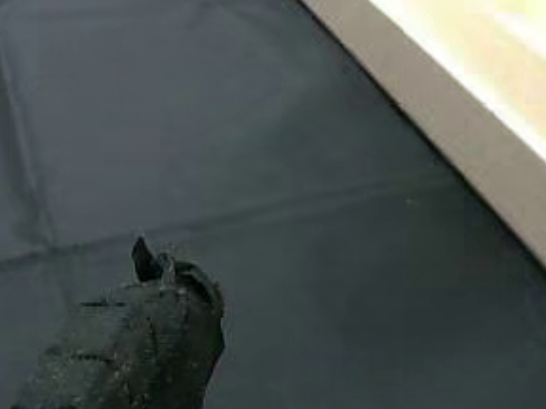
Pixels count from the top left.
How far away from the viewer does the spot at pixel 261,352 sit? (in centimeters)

20.6 cm

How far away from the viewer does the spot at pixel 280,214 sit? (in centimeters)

25.7 cm

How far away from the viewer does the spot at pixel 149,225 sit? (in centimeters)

25.0 cm

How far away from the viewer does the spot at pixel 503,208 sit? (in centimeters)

25.7 cm

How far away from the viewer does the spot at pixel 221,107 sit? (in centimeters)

31.7 cm

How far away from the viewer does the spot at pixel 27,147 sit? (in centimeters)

28.6 cm

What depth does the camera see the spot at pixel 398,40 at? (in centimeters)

31.8 cm

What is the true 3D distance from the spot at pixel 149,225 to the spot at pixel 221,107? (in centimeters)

8.3 cm

